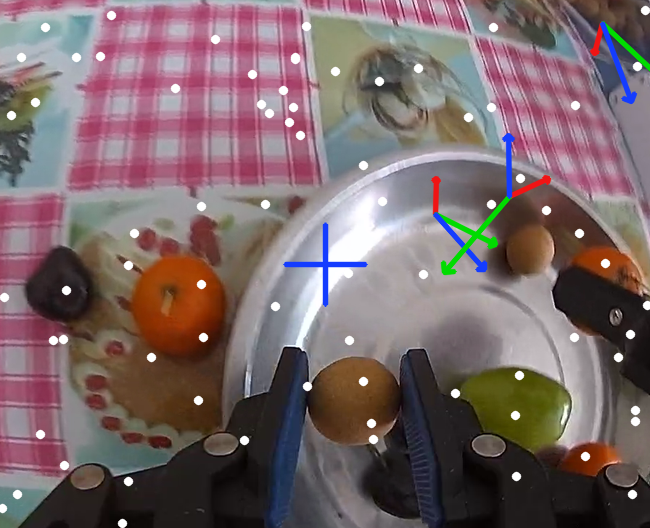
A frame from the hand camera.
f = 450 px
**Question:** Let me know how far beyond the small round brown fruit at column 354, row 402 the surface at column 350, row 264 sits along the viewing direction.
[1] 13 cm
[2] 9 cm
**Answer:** 2

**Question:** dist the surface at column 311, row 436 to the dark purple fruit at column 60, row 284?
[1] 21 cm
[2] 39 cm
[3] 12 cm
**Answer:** 3

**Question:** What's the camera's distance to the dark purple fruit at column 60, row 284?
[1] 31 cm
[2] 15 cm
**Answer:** 2

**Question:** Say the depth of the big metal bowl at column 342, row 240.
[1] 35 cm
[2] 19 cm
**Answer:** 2

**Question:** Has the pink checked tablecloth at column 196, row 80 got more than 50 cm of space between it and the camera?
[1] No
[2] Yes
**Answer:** 1

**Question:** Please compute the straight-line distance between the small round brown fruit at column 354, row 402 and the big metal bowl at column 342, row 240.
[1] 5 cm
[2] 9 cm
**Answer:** 2

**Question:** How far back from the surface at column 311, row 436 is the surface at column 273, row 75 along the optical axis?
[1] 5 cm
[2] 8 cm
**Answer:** 1

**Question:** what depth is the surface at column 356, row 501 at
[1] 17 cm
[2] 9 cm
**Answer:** 1

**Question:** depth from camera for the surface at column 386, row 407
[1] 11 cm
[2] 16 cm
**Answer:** 1

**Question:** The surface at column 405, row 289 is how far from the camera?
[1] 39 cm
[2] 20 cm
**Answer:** 2

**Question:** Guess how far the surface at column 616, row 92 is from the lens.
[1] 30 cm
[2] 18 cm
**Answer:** 1

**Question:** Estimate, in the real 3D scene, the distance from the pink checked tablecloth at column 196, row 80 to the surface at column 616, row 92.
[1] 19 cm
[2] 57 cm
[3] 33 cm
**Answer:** 3

